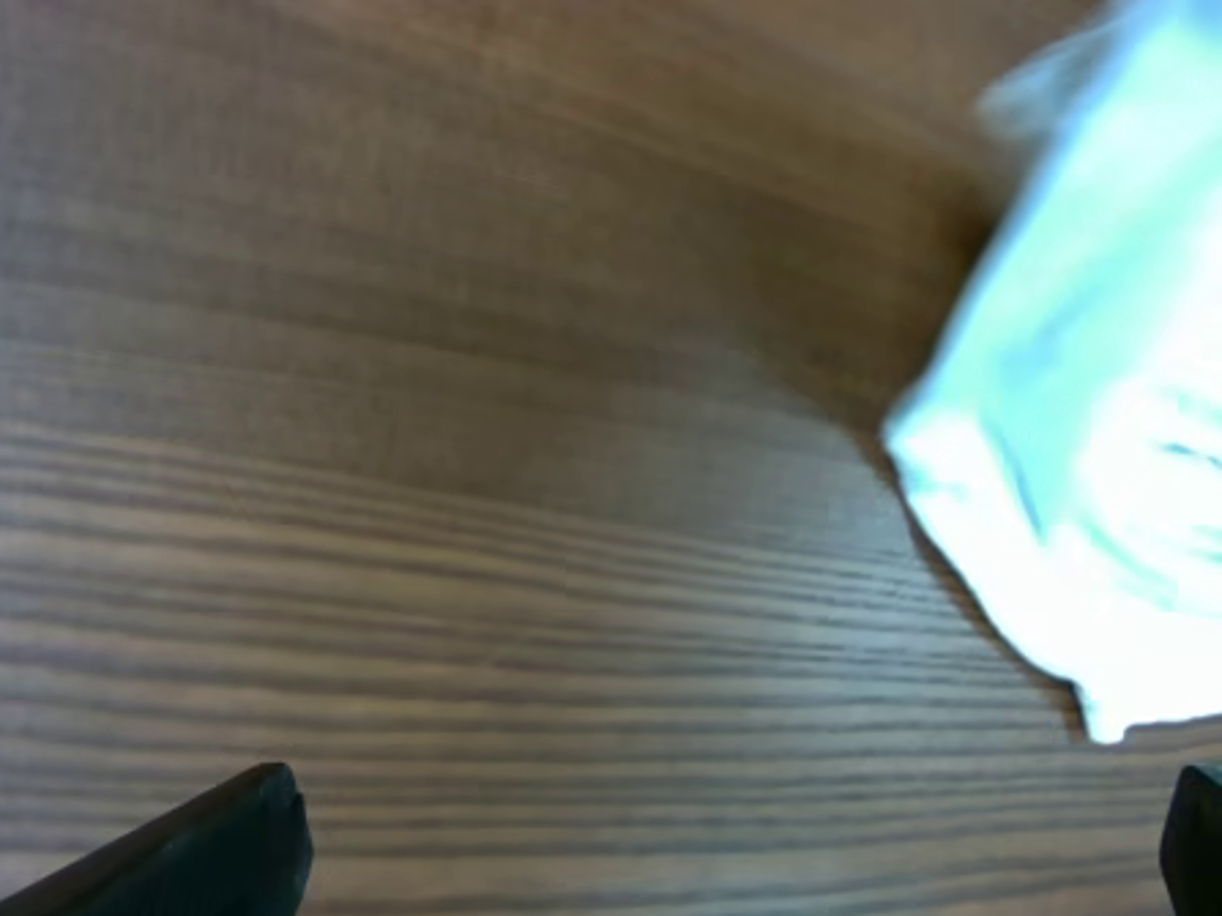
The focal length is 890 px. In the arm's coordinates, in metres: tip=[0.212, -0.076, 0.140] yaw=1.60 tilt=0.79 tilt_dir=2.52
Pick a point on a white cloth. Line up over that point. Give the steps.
White cloth: pixel (1198, 493)
Spot straight below the gripper: (419, 697)
Offset right in the image ≈ 0.351 m
Offset up in the image ≈ 0.082 m
Image right, in the arm's axes = (cos(yaw), sin(yaw)) = (cos(1.60), sin(1.60)) = (-0.029, 1.000)
Image up, in the arm's axes = (-sin(yaw), cos(yaw)) = (-1.000, -0.029)
Move = offset right × image right + offset up × image up = 0.351 × (-0.029, 1.000) + 0.082 × (-1.000, -0.029) = (-0.092, 0.349) m
New position = tip + move = (0.212, -0.076) + (-0.092, 0.349) = (0.120, 0.273) m
Distance to move = √((-0.092)² + 0.349²) = 0.361 m
Already lined up (within 0.02 m)? 0.361 ≥ 0.02, so no
